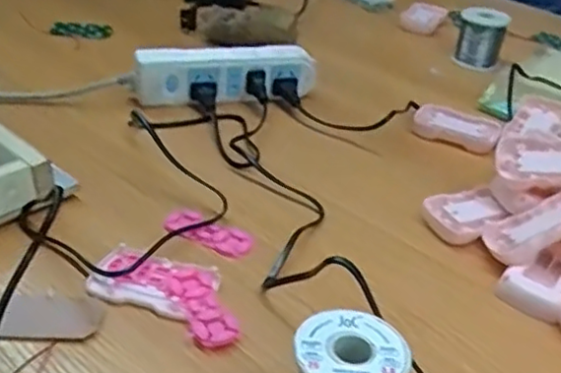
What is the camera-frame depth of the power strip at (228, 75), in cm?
70.6
